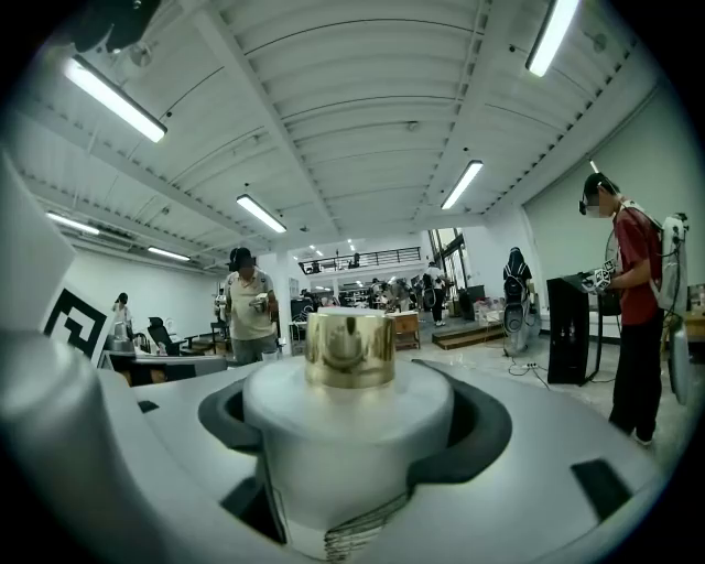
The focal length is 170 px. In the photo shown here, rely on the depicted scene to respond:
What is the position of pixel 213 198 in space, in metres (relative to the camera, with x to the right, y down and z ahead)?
(-2.128, -1.210, 1.970)

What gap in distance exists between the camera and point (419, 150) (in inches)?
66.16

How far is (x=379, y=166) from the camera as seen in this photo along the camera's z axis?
1.97 metres

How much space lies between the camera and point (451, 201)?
7.595 ft

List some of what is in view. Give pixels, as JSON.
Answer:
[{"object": "railed mezzanine", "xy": [353, 260]}]

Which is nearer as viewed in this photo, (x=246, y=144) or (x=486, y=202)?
(x=246, y=144)

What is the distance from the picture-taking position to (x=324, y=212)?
8.945 feet

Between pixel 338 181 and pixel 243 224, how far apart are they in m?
2.12

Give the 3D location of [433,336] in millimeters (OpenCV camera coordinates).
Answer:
(1754, 1267, 3197)

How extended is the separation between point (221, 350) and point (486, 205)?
24.468 feet

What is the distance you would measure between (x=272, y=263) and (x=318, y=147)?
11.017ft

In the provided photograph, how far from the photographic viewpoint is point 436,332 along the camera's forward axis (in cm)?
329.1

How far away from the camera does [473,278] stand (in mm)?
3928

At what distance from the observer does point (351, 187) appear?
94.01 inches

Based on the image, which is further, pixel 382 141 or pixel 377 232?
pixel 377 232

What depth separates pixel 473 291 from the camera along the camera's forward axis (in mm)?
3556

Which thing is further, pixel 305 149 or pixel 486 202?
pixel 486 202

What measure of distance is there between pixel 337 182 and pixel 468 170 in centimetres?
178.1
